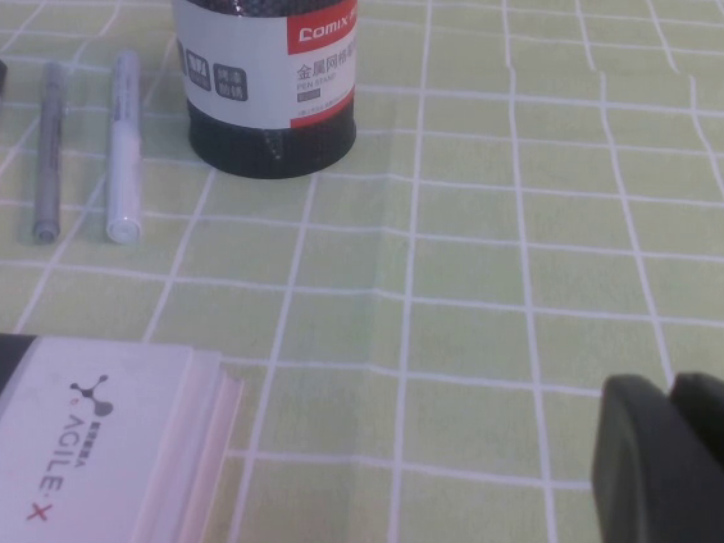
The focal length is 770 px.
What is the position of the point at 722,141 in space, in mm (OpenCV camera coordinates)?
(181, -66, 395)

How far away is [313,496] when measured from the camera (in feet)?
0.783

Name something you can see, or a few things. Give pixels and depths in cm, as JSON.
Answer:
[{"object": "pen holder", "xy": [267, 80], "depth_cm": 32.8}]

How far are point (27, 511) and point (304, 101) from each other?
0.200 m

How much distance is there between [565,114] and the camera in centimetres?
41.0

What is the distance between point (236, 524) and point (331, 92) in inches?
7.68

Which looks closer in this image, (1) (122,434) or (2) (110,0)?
(1) (122,434)

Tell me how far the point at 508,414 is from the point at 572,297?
0.067m

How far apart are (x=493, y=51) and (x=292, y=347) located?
257 mm

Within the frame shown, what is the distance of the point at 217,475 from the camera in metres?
0.242

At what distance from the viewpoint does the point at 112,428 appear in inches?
9.40

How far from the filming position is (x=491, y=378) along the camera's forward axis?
27.6cm

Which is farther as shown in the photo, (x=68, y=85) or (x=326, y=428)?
(x=68, y=85)

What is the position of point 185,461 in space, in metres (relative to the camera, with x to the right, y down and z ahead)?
(-0.054, 0.058, 0.235)

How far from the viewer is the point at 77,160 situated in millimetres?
367

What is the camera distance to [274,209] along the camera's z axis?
345 mm

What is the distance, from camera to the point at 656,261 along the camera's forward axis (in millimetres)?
326

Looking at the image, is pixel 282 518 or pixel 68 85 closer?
pixel 282 518
